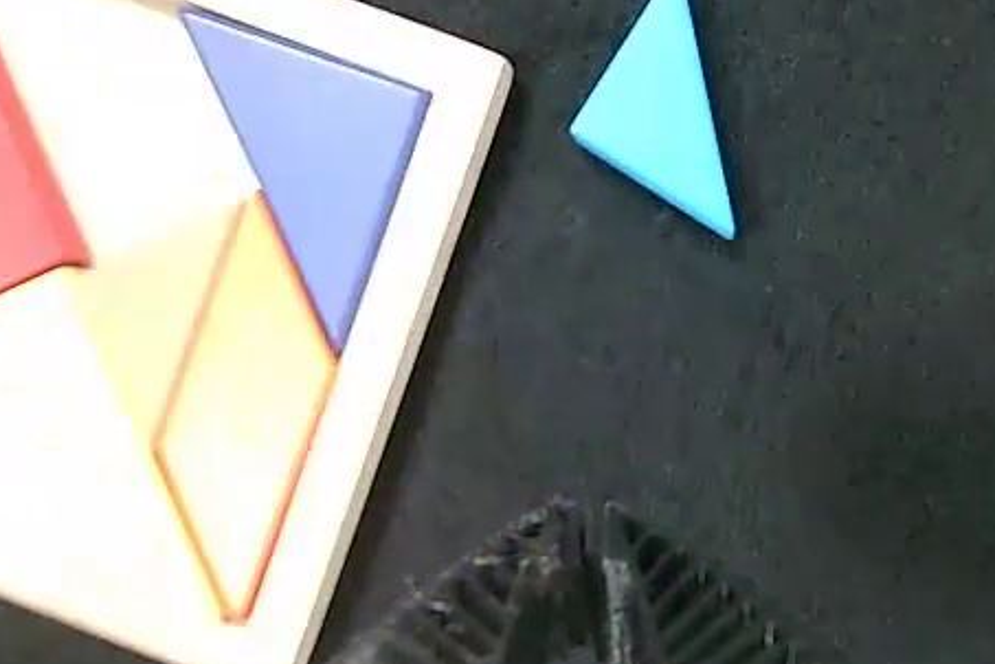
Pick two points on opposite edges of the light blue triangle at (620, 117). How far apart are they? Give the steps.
True size: about 2.5 cm
Edges: (567, 129), (709, 99)
Apparent size = sqrt((709 - 567)^2 + (129 - 99)^2) = 145 px
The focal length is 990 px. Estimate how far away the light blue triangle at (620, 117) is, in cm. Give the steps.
Distance from the camera = focal length * true size / apparent size = 990 * 2.5 / 145 = 17.1 cm
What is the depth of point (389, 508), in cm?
18.5
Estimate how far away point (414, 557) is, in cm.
18.5
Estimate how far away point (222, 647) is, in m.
0.181
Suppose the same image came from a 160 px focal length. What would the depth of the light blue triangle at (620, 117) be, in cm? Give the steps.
Distance from the camera = focal length * true size / apparent size = 160 * 2.5 / 145 = 2.8 cm
